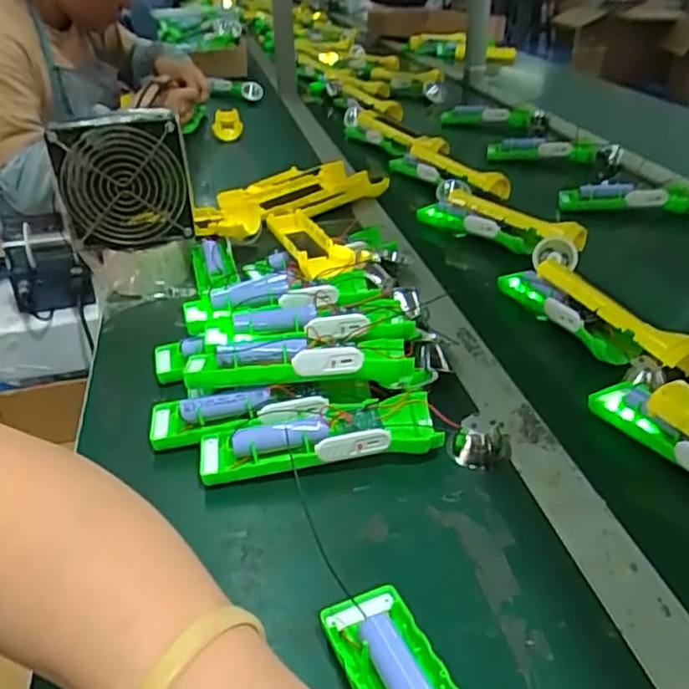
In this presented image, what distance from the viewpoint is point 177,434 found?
0.474m

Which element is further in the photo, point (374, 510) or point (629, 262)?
point (629, 262)

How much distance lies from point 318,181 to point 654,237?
17.31 inches

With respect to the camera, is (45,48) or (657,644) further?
(45,48)

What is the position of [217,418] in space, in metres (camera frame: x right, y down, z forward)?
(-0.091, 0.053, 0.479)

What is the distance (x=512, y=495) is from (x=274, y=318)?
0.222m

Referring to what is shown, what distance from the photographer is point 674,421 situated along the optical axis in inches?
17.42

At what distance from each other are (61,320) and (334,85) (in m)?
0.793

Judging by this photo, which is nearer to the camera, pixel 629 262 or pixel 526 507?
pixel 526 507

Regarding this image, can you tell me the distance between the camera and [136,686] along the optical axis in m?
0.202

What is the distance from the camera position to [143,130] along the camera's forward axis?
622 mm

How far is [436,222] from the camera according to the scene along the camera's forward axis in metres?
0.831

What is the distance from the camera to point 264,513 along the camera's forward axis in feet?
1.428

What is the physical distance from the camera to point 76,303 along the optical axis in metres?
1.016

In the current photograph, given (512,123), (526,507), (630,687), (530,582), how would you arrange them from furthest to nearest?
(512,123) → (526,507) → (530,582) → (630,687)

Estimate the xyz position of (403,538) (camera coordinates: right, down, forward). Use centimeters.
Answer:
(3.6, 11.8, 40.6)

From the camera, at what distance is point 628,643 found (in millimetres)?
344

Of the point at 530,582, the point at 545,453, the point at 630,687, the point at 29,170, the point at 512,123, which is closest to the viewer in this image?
the point at 630,687

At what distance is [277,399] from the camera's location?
0.483m

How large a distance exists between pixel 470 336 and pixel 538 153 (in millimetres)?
562

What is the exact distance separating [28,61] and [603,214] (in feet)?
2.948

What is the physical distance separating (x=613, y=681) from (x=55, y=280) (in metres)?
0.916

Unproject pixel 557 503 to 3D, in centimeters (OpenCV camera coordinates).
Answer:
(13.5, 10.1, 42.6)
